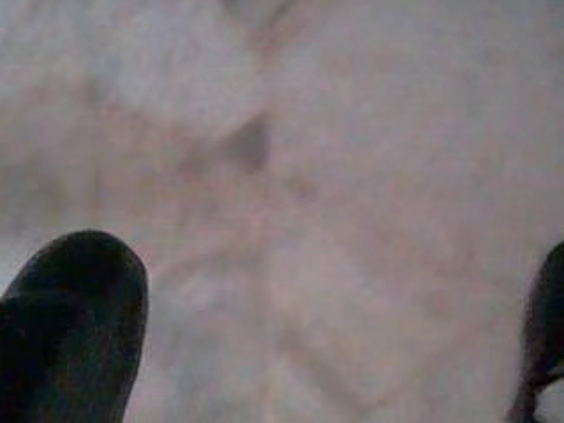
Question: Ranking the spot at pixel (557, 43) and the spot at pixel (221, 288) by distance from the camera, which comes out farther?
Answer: the spot at pixel (221, 288)

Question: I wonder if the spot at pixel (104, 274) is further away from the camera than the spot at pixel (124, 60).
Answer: no

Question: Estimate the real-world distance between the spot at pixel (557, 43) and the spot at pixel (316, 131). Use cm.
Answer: 22.8cm

